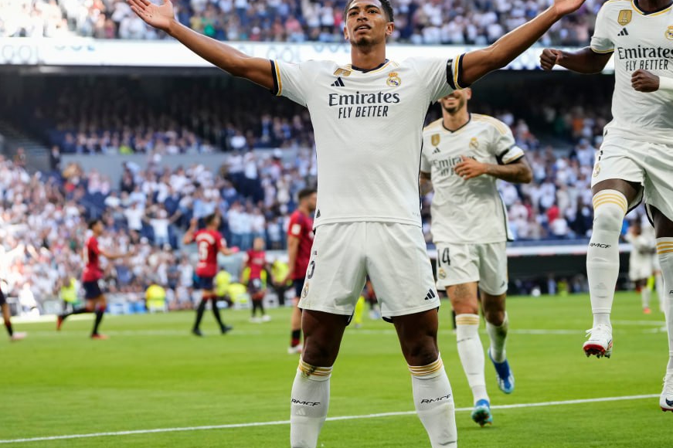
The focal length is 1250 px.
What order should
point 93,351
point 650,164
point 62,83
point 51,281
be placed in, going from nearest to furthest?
point 650,164 → point 93,351 → point 51,281 → point 62,83

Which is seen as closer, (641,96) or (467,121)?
(641,96)

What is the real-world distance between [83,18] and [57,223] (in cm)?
675

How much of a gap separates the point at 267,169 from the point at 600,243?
106 ft

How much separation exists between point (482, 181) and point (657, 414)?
8.55 feet

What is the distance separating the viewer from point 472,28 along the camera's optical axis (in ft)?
141

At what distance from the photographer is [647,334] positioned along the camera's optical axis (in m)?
21.6

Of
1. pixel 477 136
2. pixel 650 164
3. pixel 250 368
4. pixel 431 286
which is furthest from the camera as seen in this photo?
pixel 250 368

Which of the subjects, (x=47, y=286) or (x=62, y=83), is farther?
(x=62, y=83)

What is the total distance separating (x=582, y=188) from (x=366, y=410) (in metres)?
31.5

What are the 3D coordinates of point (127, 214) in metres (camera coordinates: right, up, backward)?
(-6.28, 0.29, -37.81)

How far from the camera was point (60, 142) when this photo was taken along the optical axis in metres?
40.1

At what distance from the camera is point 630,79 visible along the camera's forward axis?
825 cm

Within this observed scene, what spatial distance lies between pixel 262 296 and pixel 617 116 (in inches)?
911

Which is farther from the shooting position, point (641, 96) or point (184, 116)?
point (184, 116)

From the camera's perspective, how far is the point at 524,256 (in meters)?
40.3

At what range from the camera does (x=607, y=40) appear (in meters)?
8.63

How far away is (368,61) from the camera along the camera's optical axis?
685cm

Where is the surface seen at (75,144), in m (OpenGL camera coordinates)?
(-8.31, 2.55, -40.13)

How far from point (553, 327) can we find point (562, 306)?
812cm

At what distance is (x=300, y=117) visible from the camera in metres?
44.6

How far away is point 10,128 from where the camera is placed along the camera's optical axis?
4112cm

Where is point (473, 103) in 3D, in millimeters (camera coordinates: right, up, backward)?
(5257, 4618, -48017)
